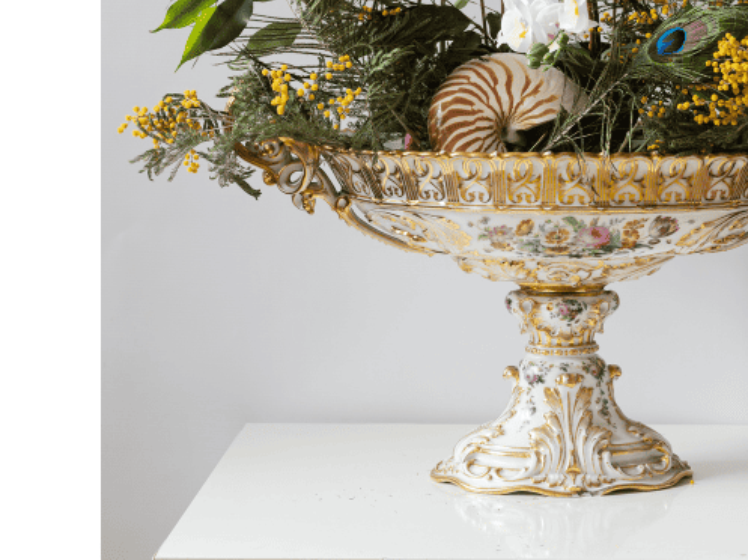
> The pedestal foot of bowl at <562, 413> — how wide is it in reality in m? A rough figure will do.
around 0.2 m
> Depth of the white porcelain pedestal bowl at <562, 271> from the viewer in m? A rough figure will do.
around 1.4 m
